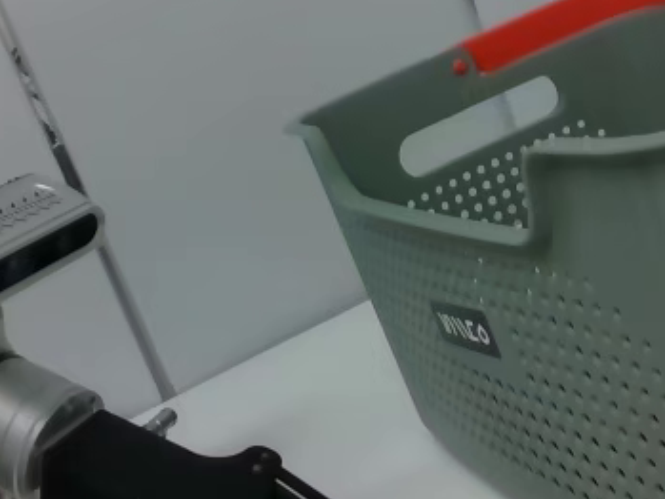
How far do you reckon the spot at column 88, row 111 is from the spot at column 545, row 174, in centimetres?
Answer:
About 55.1 cm, straight-line.
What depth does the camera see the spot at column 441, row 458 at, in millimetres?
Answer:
Somewhere near 645 mm.
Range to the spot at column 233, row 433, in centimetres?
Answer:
Depth: 79.3 cm.
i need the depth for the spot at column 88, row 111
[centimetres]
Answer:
Roughly 86.3 cm.
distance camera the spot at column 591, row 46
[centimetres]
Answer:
Around 70.2 cm.
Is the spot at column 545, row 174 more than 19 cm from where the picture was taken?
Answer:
yes
